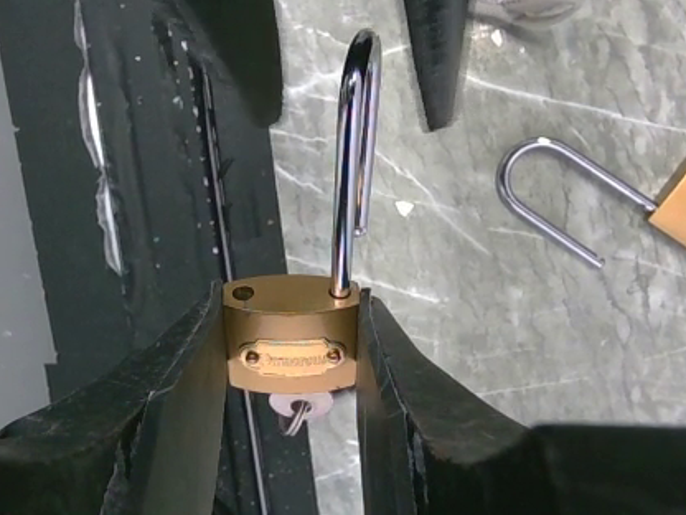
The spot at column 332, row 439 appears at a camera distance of 40.0 centimetres.
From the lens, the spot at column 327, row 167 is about 37.5 centimetres away.
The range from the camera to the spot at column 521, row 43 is 35.7 centimetres.
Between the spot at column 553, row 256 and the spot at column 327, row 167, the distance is 13.8 centimetres.
